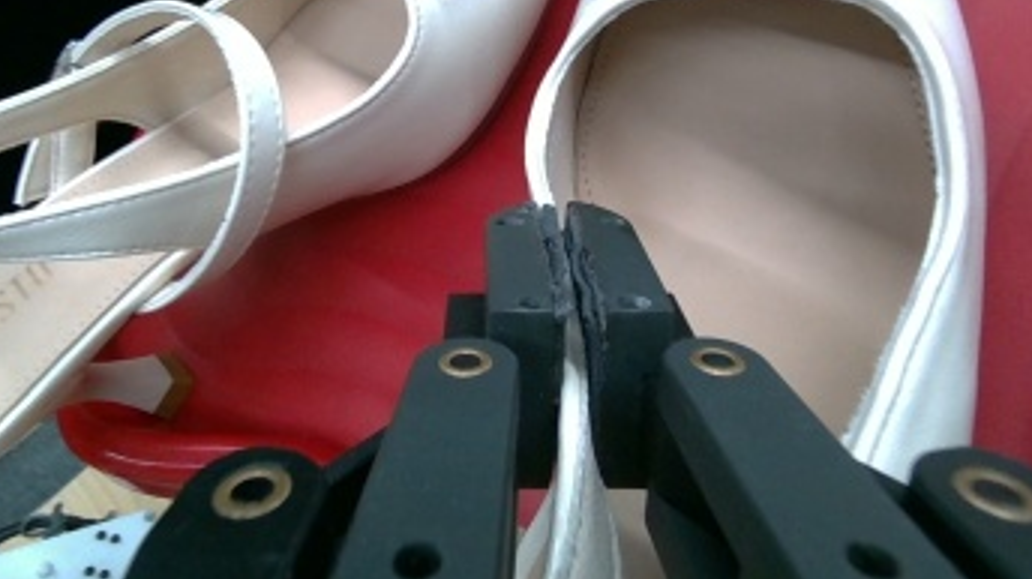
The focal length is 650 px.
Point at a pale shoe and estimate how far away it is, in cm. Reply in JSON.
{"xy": [754, 112], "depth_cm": 13.9}
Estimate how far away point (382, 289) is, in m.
0.181
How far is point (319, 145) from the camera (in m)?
0.141
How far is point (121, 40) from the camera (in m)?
0.158
